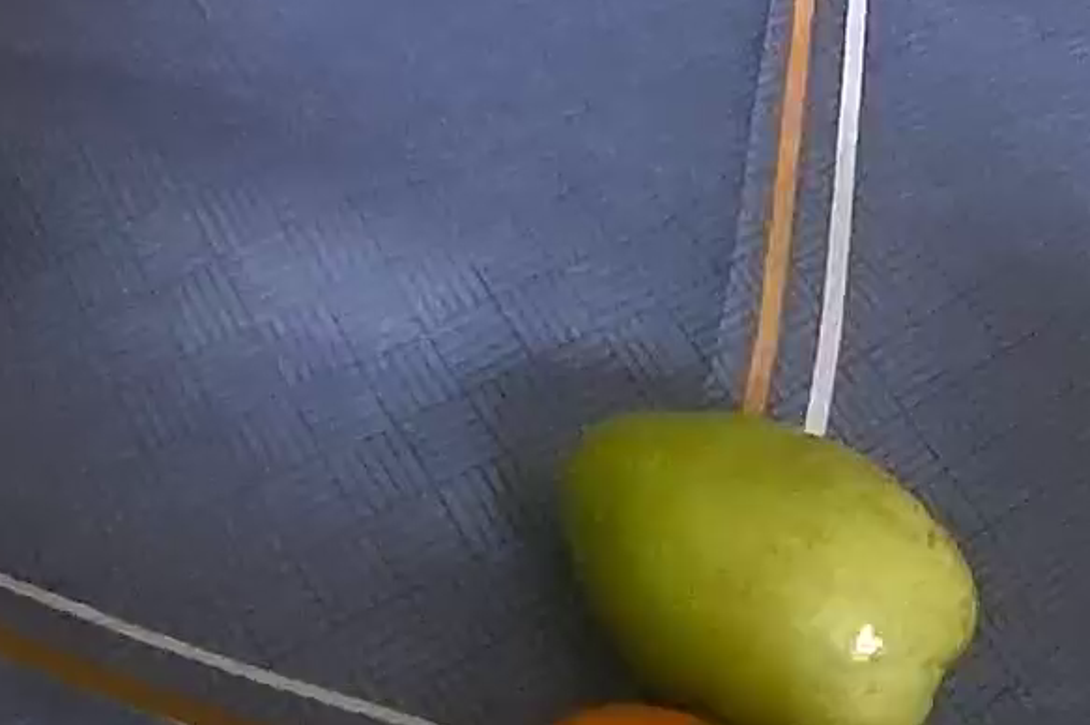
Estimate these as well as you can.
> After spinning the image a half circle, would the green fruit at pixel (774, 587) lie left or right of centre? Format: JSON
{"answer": "left"}
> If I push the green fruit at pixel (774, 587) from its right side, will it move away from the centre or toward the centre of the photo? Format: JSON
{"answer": "toward the centre"}
